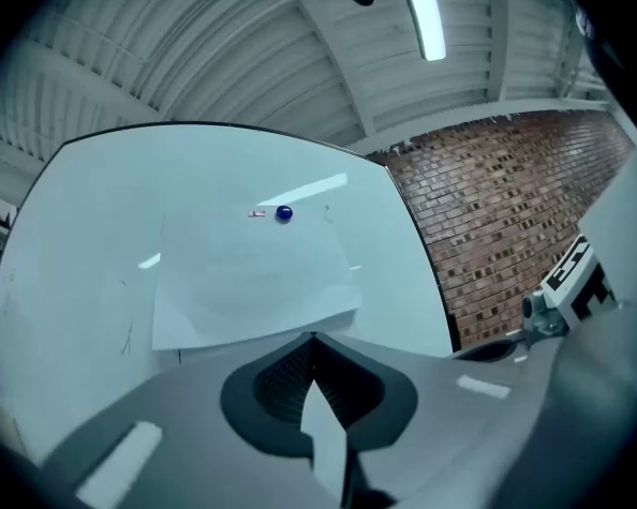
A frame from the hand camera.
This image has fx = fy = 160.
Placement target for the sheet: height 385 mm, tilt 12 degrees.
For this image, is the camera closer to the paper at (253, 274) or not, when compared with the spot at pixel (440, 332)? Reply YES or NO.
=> YES
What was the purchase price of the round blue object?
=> The photograph does not reveal its price.
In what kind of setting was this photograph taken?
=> An indoor space with a brick wall.
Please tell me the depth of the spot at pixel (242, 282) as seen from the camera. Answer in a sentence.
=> The distance from the camera to the spot at pixel (242, 282) is 8.1 in.
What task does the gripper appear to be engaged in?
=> Possibly handling paper at a whiteboard.
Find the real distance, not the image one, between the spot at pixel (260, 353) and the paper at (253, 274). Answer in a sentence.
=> Measured in 3D, the distance from the spot at pixel (260, 353) to the paper at (253, 274) is 4.1 in.
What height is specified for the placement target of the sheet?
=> The specified height is 385 mm.
